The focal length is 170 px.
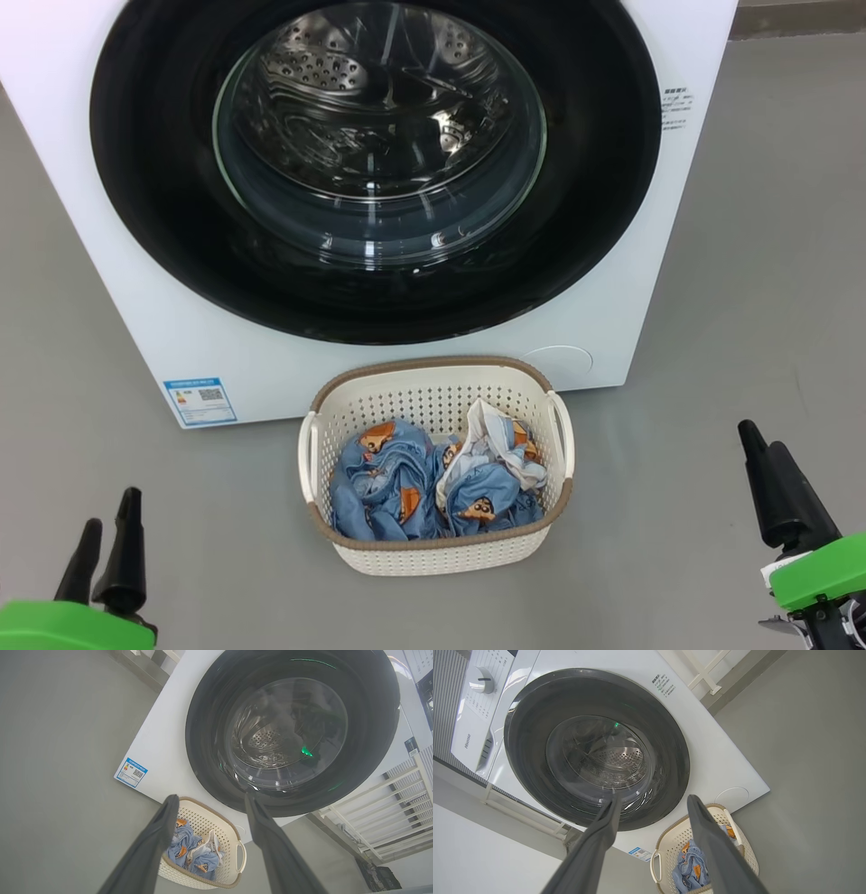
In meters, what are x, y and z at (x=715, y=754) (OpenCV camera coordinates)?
(0.172, -0.042, 0.436)

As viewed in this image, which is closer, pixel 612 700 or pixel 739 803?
pixel 612 700

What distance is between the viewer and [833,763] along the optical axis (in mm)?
436

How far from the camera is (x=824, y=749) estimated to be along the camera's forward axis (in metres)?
0.475

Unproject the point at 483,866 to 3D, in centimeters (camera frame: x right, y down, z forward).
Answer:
(-125.3, 73.3, 121.9)

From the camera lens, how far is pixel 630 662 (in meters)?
0.320

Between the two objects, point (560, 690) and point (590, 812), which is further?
point (590, 812)

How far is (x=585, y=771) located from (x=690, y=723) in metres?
0.336

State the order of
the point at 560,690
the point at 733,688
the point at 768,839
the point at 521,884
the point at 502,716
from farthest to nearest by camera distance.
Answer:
the point at 521,884 > the point at 733,688 > the point at 768,839 > the point at 502,716 > the point at 560,690

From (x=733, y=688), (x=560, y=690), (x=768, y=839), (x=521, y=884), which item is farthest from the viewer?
(x=521, y=884)

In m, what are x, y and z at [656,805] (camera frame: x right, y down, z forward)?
(0.023, 0.101, 0.490)

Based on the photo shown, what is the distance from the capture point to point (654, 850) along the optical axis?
2.228 feet

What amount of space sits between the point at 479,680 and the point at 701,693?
1165 millimetres

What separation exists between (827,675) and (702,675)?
62.3cm

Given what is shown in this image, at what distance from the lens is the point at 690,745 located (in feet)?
1.379

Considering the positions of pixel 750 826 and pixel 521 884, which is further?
pixel 521 884

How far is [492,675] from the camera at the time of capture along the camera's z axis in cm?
34.3

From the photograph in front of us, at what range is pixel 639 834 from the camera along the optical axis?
624mm

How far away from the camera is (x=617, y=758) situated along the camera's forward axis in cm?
49.5

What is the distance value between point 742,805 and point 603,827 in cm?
57.8

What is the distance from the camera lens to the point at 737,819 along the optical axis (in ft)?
1.827

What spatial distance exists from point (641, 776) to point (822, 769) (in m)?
0.507

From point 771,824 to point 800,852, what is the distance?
0.097 meters
